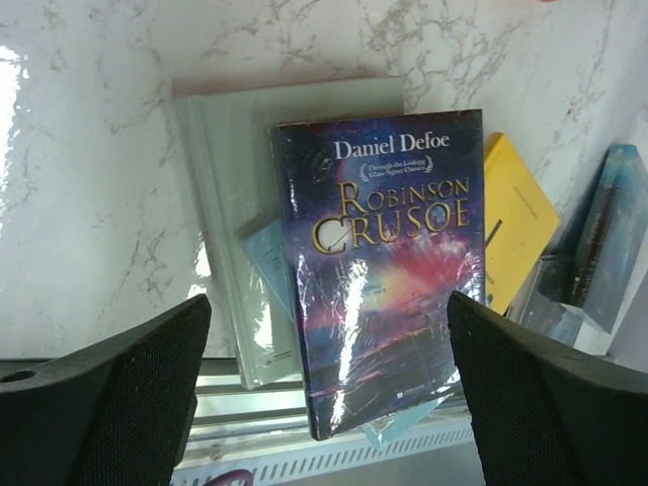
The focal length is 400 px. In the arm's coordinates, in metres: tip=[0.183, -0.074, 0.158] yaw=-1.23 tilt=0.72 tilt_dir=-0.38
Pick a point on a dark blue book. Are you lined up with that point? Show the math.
Dark blue book: pixel (383, 194)
Going straight down, the gripper lands at: (223, 211)
Gap right in the image ≈ 0.092 m
Gap up in the image ≈ 0.009 m
Image right, in the arm's axes = (cos(yaw), sin(yaw)) = (cos(-1.23), sin(-1.23)) = (0.334, -0.942)
Image up, in the arm's axes = (-sin(yaw), cos(yaw)) = (0.942, 0.334)
Move = gap right × image right + gap up × image up = 0.092 × (0.334, -0.942) + 0.009 × (0.942, 0.334) = (0.039, -0.084) m
Goal = tip + move = (0.183, -0.074) + (0.039, -0.084) = (0.222, -0.158) m
Distance to move = √(0.039² + (-0.084)²) = 0.093 m
Lined up (within 0.02 m)? 0.093 ≥ 0.02, so no
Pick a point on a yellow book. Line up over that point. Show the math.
Yellow book: pixel (522, 220)
Going straight down, the gripper lands at: (223, 211)
Gap right in the image ≈ 0.274 m
Gap up in the image ≈ -0.040 m
Image right, in the arm's axes = (cos(yaw), sin(yaw)) = (cos(-1.23), sin(-1.23)) = (0.334, -0.942)
Image up, in the arm's axes = (-sin(yaw), cos(yaw)) = (0.942, 0.334)
Move = gap right × image right + gap up × image up = 0.274 × (0.334, -0.942) + (-0.040) × (0.942, 0.334) = (0.054, -0.271) m
Goal = tip + move = (0.183, -0.074) + (0.054, -0.271) = (0.237, -0.345) m
Distance to move = √(0.054² + (-0.271)²) = 0.276 m
Already lined up (within 0.02 m)? 0.276 ≥ 0.02, so no
